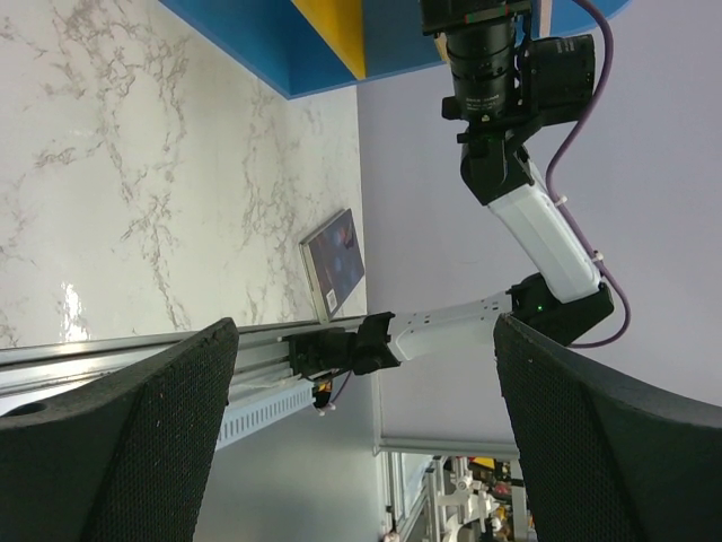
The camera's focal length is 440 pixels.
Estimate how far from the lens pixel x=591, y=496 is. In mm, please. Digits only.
83
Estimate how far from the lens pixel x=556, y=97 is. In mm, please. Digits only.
397
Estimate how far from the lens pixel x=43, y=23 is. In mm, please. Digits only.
359
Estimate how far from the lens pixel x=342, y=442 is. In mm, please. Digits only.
835
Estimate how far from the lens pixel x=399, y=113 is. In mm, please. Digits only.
1051
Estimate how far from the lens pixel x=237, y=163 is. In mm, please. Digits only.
592
